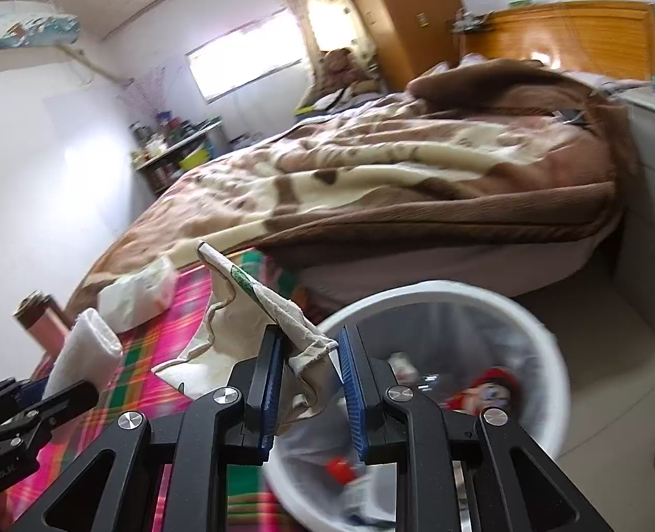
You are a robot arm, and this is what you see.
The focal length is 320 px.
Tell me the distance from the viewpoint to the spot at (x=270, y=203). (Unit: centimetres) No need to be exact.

It's 82 centimetres away.

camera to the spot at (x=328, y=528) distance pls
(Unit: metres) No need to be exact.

About 0.15 metres from the camera.

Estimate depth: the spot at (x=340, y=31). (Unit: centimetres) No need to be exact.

That's 203 centimetres.

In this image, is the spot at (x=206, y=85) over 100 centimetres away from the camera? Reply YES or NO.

YES

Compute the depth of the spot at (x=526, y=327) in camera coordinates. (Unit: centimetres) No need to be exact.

Close to 22 centimetres.

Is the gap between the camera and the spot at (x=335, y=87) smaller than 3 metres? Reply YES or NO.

YES

